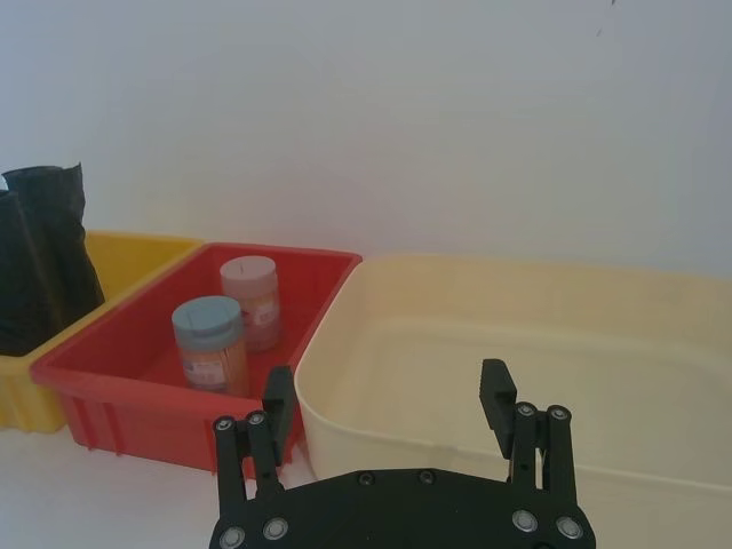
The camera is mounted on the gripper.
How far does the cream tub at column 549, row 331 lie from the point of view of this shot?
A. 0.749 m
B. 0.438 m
B
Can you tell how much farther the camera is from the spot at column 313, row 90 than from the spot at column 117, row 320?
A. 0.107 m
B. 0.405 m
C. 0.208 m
A
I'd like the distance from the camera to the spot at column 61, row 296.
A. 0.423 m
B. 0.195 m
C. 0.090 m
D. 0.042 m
A
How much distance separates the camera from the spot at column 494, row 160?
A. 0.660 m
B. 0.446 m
B
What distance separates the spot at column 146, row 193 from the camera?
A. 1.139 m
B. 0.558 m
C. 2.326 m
B
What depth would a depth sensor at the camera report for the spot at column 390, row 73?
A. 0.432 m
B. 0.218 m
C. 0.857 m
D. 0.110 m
A
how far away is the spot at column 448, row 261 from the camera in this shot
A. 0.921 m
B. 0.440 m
B
